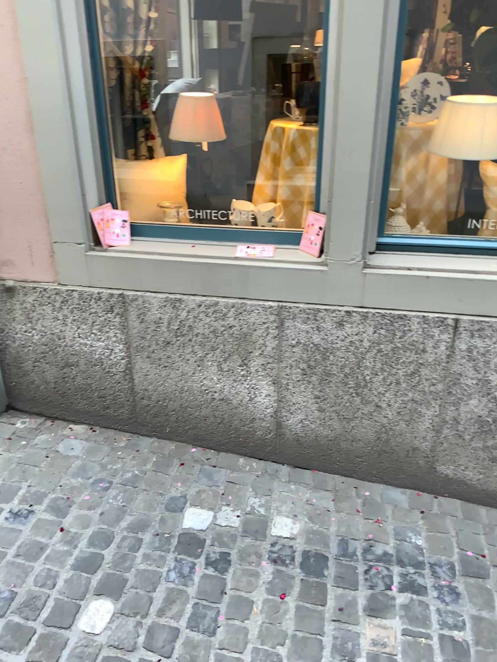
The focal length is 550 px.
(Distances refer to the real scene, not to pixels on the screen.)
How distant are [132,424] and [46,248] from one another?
82cm

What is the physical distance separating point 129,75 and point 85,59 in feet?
0.99

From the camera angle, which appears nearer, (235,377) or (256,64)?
(235,377)

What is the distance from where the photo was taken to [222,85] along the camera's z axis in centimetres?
338

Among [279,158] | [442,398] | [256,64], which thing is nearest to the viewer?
[442,398]

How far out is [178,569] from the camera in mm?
1807

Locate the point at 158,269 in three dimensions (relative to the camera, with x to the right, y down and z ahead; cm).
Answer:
(-34, -21, 210)

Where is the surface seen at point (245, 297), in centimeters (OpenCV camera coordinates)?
(-1, -10, 206)

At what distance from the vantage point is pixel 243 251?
2059 mm

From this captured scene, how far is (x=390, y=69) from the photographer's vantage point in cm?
177

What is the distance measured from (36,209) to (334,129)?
3.80 ft

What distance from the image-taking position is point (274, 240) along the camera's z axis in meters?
2.12

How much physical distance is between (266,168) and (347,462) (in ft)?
4.27

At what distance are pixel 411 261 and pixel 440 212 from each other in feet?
1.50

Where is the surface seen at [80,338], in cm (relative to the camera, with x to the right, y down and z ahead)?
(-70, 6, 229)

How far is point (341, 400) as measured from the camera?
2.14 m

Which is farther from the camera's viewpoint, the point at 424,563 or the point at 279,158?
the point at 279,158

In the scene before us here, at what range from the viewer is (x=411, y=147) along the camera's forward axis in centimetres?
211

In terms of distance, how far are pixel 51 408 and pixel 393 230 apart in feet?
5.44

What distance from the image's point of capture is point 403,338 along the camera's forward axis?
78.2 inches

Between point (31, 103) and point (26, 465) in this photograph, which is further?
point (26, 465)

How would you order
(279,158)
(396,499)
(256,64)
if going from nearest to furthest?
(396,499) < (279,158) < (256,64)

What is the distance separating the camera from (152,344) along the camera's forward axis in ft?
7.30
